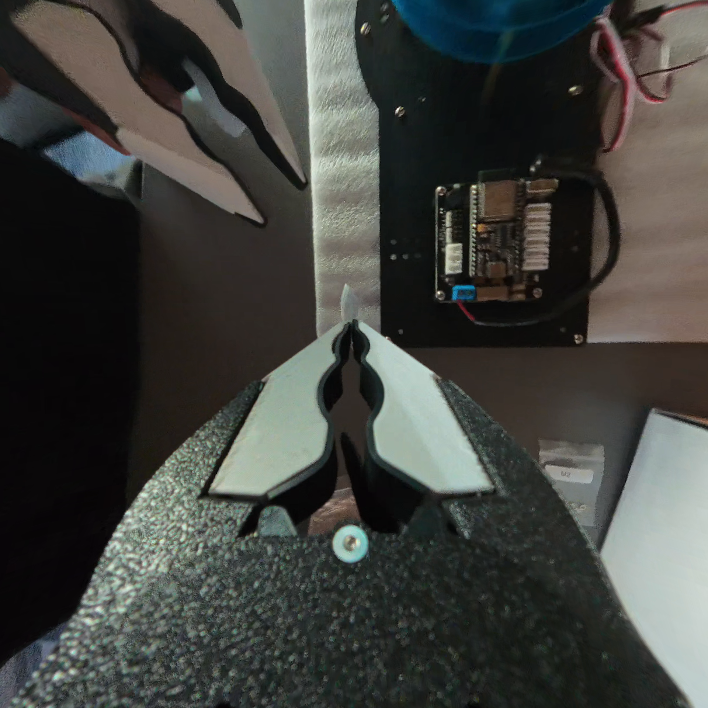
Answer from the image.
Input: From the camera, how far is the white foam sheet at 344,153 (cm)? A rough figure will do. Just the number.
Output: 21
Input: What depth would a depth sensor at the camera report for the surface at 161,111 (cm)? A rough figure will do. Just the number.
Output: 12
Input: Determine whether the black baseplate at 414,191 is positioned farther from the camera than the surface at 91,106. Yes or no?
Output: Yes.
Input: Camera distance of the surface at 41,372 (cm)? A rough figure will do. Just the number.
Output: 18
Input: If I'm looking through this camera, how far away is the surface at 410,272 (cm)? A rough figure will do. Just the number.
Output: 20
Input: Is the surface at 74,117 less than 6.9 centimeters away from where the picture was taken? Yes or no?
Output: No.
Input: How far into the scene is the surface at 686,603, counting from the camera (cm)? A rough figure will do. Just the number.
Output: 16
